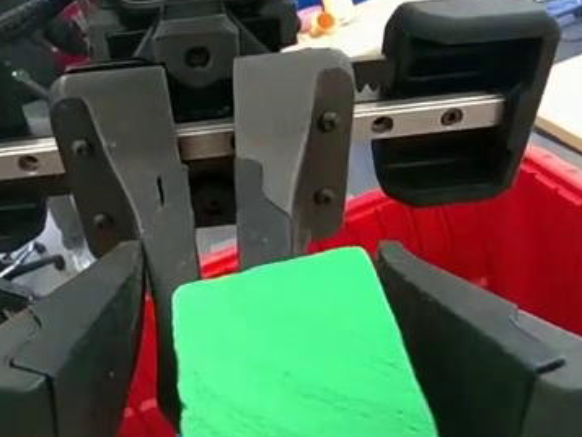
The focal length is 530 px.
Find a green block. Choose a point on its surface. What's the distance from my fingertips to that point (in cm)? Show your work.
Where the fingertips would meet: pixel (269, 265), depth ~ 10.9 cm
Green block: pixel (302, 397), depth ~ 6.9 cm
Ahead = object depth - fingertip depth = 6.9 - 10.9 = -4.0 cm
Right of the fingertips ~ 0.1 cm
Down from the fingertips ~ 1.1 cm
Straight-line distance = sqrt(ahead**2 + right**2 + down**2) = sqrt((-4.0)**2 + 0.1**2 + 1.1**2) = 4.1 cm
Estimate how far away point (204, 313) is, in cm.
7.9
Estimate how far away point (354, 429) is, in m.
0.066
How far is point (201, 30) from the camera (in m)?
0.145
